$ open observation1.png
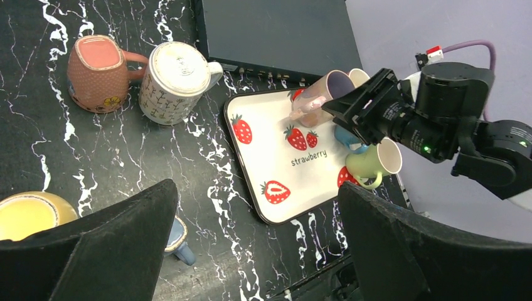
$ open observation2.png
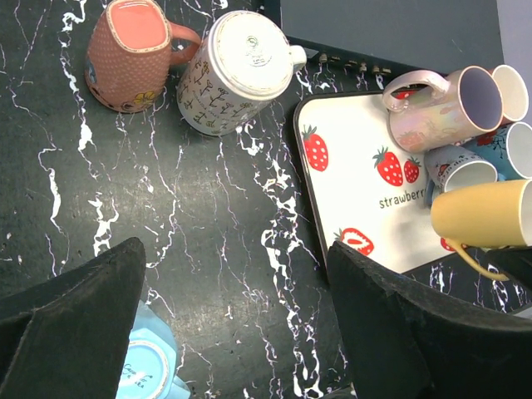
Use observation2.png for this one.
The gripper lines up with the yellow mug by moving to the right.
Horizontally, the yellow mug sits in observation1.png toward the left.
